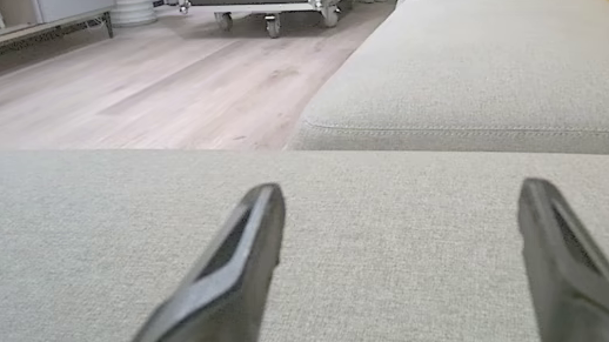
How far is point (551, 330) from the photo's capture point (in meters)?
0.082

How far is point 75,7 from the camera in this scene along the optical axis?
9.568 feet

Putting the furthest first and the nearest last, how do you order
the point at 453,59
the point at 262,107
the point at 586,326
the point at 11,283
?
the point at 262,107 → the point at 453,59 → the point at 11,283 → the point at 586,326

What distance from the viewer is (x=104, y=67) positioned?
8.478ft

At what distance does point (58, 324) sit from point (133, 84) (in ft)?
6.766

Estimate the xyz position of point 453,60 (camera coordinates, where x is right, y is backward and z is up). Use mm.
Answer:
(207, -785, 154)

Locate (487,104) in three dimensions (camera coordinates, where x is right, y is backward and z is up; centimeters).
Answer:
(21.7, -66.6, 8.0)

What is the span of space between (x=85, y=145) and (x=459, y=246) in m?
1.535

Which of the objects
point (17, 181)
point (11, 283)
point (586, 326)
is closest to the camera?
point (586, 326)

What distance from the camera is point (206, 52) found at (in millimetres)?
2683

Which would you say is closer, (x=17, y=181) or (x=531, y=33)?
(x=17, y=181)

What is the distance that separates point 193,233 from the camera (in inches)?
15.19

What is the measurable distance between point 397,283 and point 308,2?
8.392 feet

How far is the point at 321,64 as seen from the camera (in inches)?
90.93

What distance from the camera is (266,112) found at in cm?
180.4

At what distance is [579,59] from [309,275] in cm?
60.7

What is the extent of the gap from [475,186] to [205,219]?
0.189 m

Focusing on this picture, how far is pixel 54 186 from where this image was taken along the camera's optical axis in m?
0.493

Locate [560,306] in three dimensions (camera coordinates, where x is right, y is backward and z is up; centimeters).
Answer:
(3.7, -8.0, -2.0)

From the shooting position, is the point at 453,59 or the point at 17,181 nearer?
the point at 17,181

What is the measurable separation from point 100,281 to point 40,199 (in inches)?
5.93

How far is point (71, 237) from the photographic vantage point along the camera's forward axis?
1.317ft

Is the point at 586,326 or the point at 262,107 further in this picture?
the point at 262,107
